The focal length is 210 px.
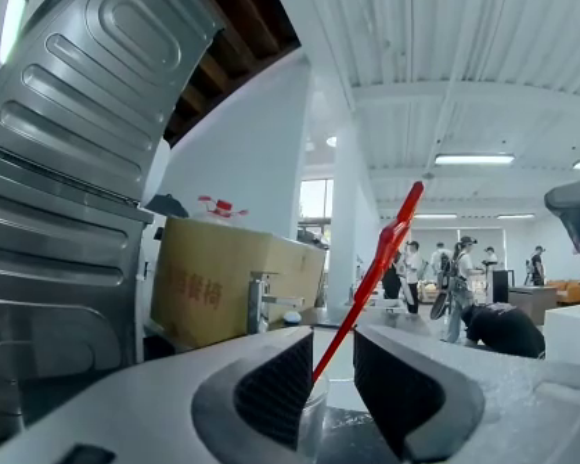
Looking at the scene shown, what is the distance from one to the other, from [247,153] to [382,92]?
1.51 meters

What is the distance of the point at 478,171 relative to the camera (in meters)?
2.50

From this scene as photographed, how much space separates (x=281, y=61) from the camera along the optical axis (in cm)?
153.5

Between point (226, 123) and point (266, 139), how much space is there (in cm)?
52.9

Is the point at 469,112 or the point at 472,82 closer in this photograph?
the point at 472,82

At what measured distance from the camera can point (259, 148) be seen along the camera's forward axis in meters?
1.50

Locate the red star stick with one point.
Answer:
(374, 268)

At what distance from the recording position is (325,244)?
6.987 ft

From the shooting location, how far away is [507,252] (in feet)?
10.20

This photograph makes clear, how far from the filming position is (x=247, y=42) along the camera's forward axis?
4.498ft

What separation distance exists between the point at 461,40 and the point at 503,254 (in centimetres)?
463.8

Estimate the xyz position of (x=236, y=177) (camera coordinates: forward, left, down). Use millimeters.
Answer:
(1533, 403, -390)

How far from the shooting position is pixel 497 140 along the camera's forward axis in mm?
1901

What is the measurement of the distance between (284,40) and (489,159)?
2862 mm

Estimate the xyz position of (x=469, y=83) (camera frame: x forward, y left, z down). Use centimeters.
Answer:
(130.1, -171.4, -151.0)

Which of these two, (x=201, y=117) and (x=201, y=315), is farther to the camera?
(x=201, y=117)

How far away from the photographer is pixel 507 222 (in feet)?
10.44

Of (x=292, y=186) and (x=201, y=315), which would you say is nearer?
(x=201, y=315)
